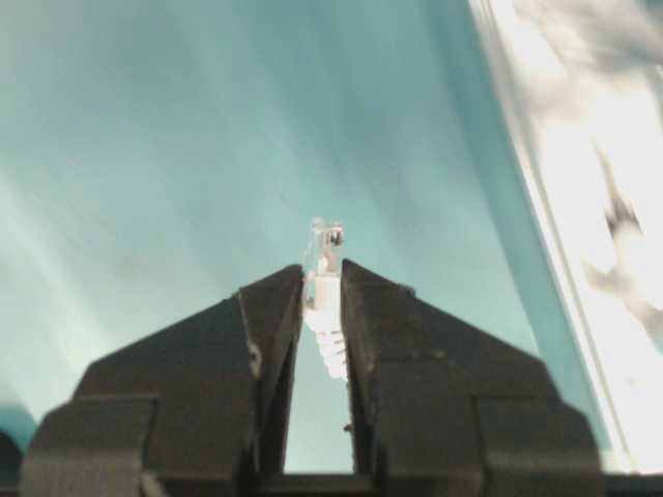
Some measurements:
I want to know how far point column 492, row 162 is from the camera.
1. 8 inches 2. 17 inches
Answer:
1.
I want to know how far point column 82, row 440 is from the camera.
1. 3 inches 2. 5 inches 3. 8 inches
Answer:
1.
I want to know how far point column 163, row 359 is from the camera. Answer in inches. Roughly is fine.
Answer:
3 inches
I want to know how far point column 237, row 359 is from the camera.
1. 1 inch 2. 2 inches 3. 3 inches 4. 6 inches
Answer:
3.
